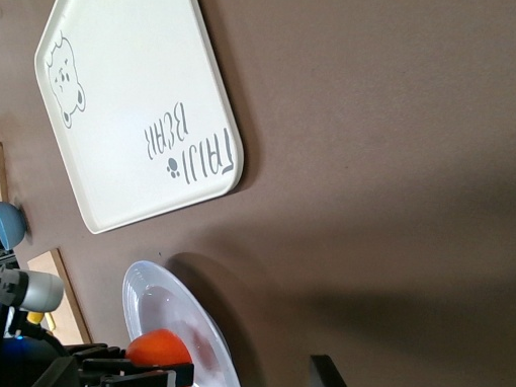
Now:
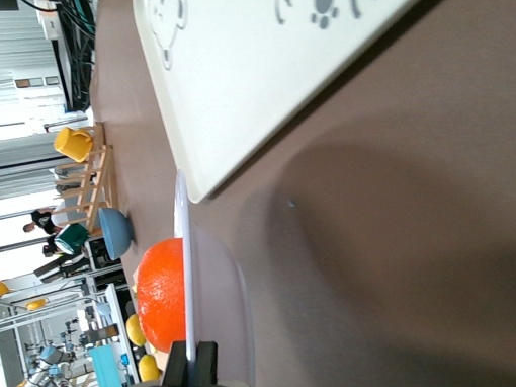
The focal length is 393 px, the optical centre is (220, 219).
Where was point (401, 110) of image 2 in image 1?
[207, 233]
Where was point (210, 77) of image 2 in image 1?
[104, 156]
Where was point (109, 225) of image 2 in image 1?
[3, 220]
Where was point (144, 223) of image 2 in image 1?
[39, 221]
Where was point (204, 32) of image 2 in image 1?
[100, 127]
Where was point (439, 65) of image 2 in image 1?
[220, 222]
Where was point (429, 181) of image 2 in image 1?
[219, 269]
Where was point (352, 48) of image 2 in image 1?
[186, 196]
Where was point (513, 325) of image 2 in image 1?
[248, 334]
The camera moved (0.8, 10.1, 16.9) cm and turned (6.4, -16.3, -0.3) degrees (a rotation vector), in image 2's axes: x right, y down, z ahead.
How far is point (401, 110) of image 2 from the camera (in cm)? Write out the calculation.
Match in image 1: (207, 233)
Lens distortion: small
Corrected for the turn = (207, 233) rotated by (-6.4, 16.3, 0.3) degrees = (321, 279)
Parallax in y = 279 − 110 = 169 px
Pixels from centre = 279 − 219 = 60 px
Depth = (focal length × move down − pixels from centre × move ahead) / parallax = (393 × 10.1 − 60 × 16.9) / 169 = (3969.3 − 1014) / 169 = 2955.3 / 169 = 17.5 cm
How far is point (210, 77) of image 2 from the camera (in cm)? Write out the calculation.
Match in image 1: (104, 156)
Lens distortion: small
Corrected for the turn = (104, 156) rotated by (-6.4, 16.3, 0.3) degrees = (220, 202)
Parallax in y = 202 − 77 = 125 px
Pixels from centre = 202 − 219 = -17 px
Depth = (focal length × move down − pixels from centre × move ahead) / parallax = (393 × 10.1 − (-17) × 16.9) / 125 = (3969.3 − (-287.3)) / 125 = 4256.6 / 125 = 34.1 cm
